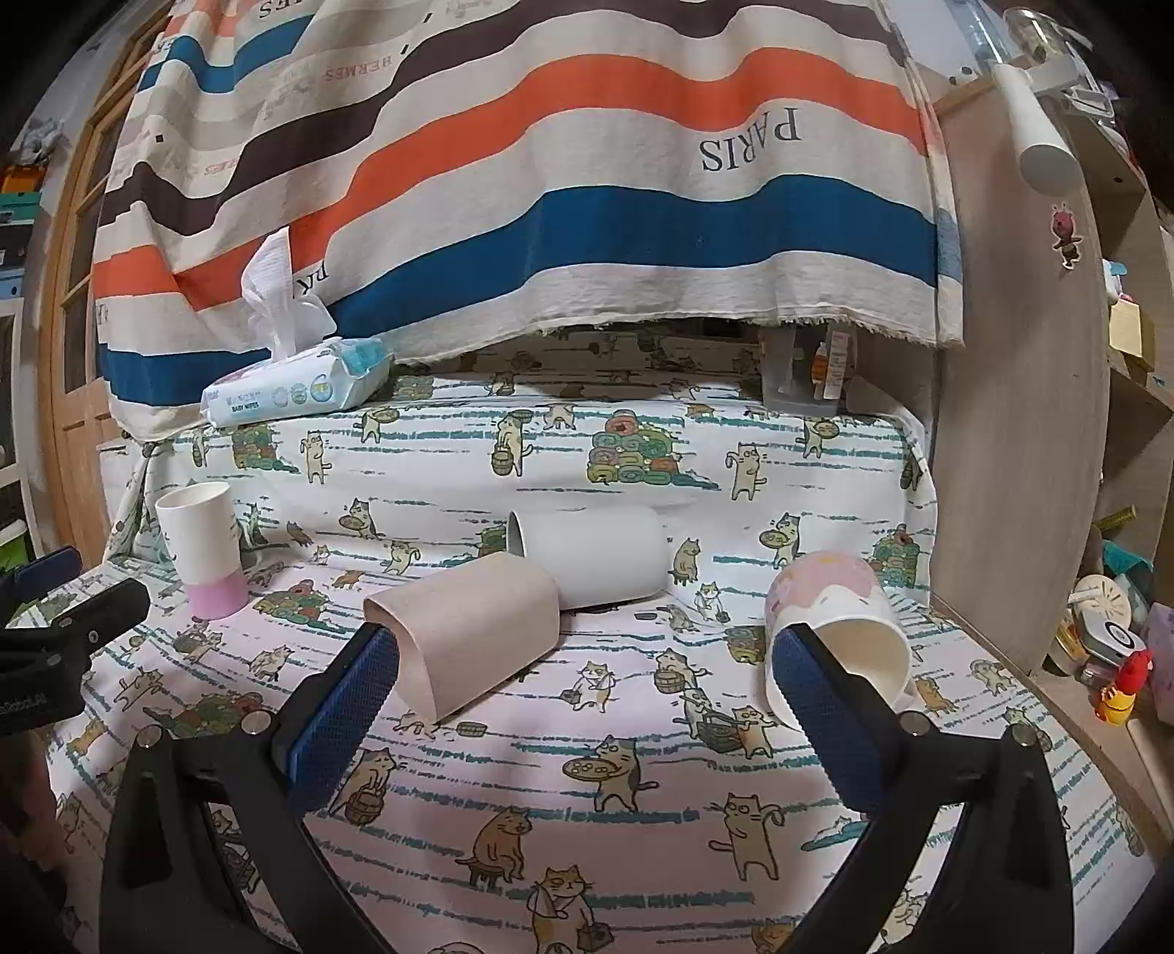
(1) Horizontally in the photo, is the path from the white mug to the baby wipes pack to the right or to the left?
Solution: left
(2) Is the white mug too wide for a 10 cm grip? Yes or no?
Solution: No
(3) If a person carried the baby wipes pack to the beige square cup, would they be moving it farther from the camera or closer to the camera?
Solution: closer
(4) Toward the white mug in the image: is the baby wipes pack moved up or down?
Solution: down
(5) Does the beige square cup need to move down or up in the image so that it reaches the baby wipes pack?
Solution: up
